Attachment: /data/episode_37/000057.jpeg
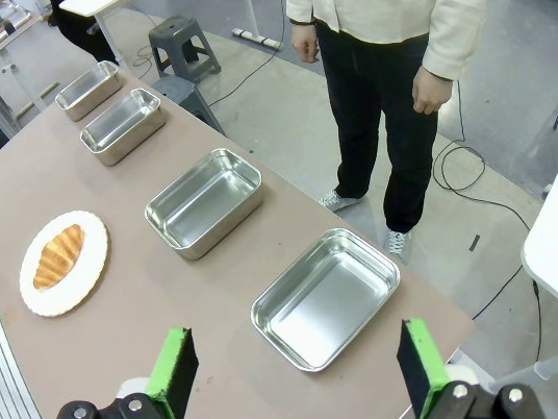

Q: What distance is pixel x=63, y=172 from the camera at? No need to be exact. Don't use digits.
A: seventy-nine centimetres
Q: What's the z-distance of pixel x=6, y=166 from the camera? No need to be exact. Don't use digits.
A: eighty-seven centimetres
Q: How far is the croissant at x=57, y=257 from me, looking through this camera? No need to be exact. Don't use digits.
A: sixty centimetres
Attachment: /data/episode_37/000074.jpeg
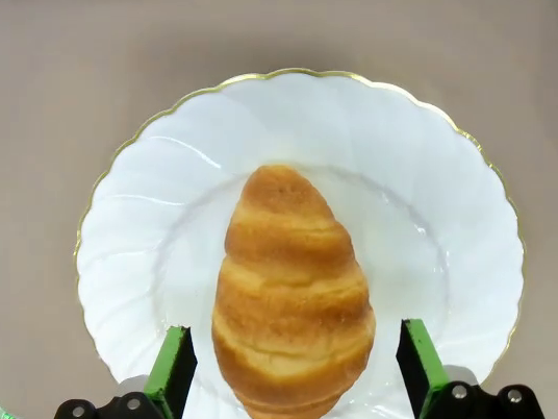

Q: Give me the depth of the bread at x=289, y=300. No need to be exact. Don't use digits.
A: thirteen centimetres
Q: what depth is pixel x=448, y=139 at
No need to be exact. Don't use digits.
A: fourteen centimetres
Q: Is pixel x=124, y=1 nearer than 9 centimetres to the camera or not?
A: no
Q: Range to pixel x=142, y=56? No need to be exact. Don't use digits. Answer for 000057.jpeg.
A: two hundred eighty centimetres
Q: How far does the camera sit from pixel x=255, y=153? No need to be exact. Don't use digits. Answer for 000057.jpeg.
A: one hundred ninety-four centimetres
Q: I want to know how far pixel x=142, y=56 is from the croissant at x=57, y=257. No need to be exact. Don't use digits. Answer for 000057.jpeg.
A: two hundred sixty-seven centimetres
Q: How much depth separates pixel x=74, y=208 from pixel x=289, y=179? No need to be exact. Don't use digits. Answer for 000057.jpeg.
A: one hundred nine centimetres
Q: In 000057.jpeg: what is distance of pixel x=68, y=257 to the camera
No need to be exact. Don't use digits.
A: sixty-two centimetres
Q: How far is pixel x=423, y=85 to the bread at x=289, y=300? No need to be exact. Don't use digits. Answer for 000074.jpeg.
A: ten centimetres
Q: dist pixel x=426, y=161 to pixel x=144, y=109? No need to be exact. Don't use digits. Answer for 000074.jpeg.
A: twelve centimetres
